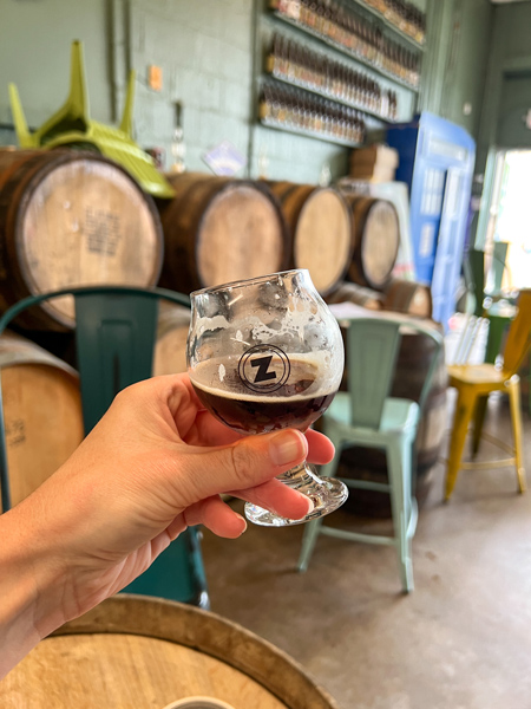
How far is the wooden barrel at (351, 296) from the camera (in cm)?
306.6
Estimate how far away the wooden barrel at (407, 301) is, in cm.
352.7
